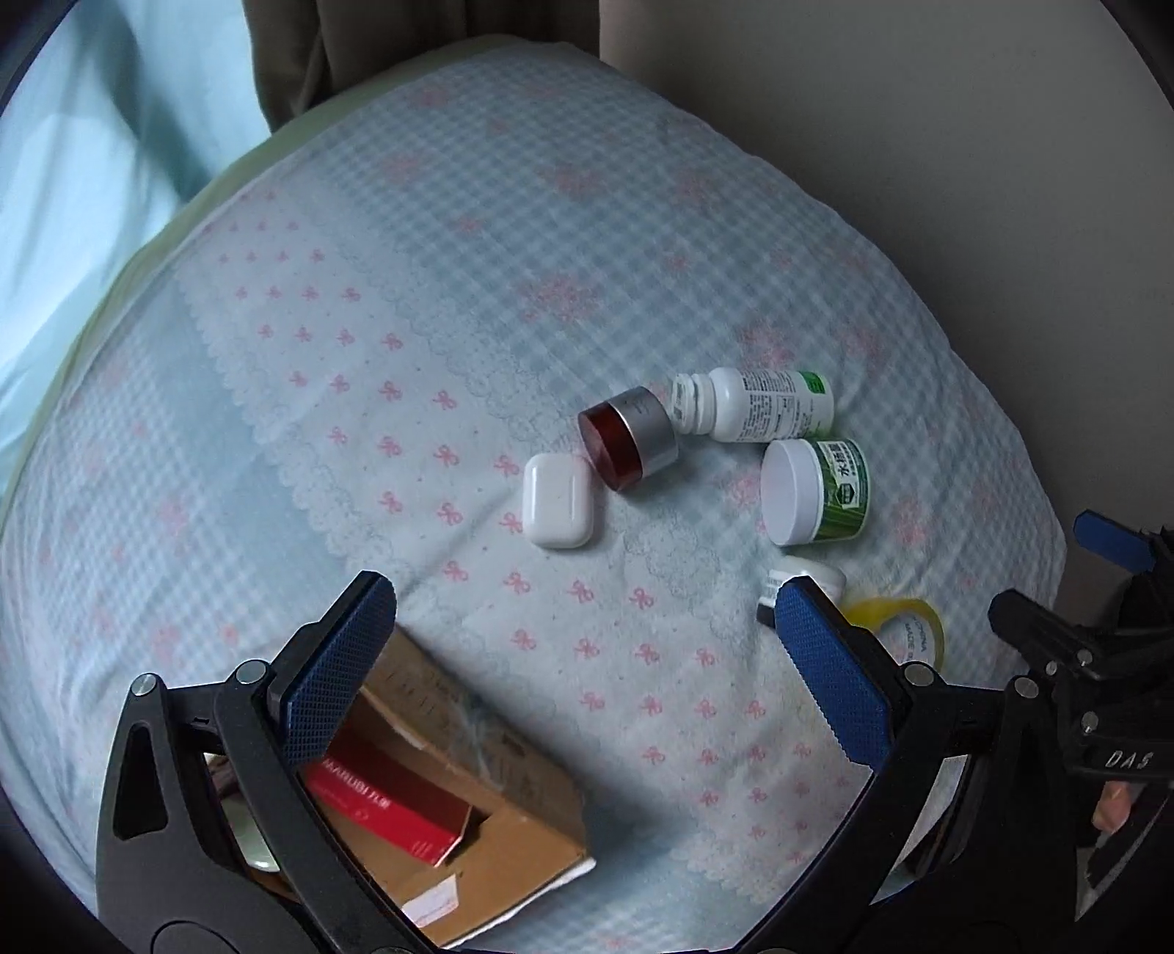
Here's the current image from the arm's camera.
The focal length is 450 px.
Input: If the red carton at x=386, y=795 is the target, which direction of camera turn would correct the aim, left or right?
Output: Left.
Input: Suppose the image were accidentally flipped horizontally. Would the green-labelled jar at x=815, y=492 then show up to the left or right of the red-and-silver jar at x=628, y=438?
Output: Left.
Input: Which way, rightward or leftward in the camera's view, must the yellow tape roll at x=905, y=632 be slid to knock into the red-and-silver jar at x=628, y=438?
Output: Leftward.
